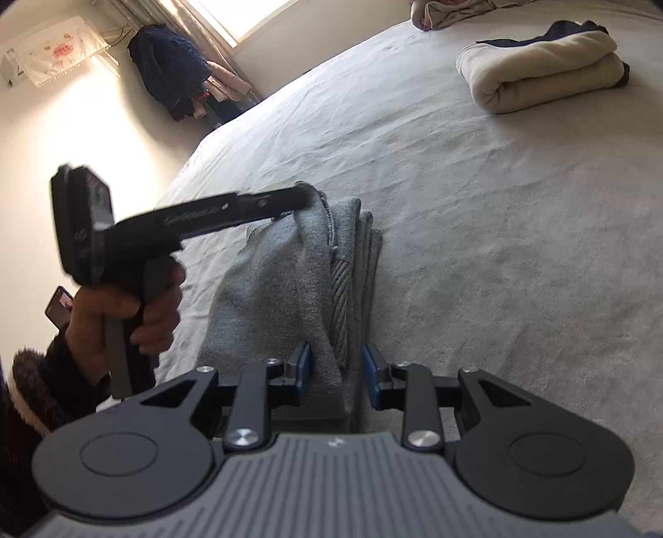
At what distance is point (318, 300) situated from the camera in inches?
5.99

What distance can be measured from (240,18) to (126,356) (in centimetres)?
285.6

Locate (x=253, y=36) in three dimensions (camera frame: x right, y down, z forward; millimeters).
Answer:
(-663, -1948, 1902)

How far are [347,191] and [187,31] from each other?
2.69 metres

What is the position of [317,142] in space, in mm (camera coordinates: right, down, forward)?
(-28, -220, 484)

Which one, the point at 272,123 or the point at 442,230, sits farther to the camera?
the point at 272,123

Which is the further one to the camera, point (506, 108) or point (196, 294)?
point (196, 294)

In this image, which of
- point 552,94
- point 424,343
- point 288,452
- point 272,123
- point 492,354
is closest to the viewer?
point 288,452

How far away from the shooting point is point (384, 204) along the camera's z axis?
275mm

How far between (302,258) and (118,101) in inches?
105.03

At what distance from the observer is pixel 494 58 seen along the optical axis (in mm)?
227

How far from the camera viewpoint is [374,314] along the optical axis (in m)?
0.20

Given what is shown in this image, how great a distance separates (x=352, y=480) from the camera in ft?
0.15

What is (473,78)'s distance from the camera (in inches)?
9.85

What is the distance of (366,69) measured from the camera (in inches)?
26.19

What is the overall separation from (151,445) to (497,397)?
86mm

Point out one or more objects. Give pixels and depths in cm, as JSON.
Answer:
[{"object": "folded grey knit garment", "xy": [290, 290], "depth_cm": 16.4}]

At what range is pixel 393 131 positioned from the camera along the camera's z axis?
35.4 centimetres
